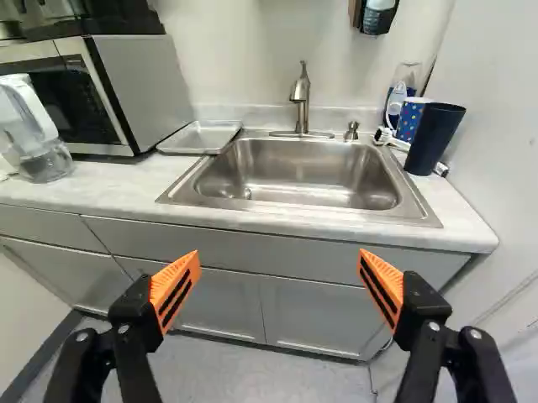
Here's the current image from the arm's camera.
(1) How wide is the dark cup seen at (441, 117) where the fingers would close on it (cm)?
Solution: 7.6 centimeters
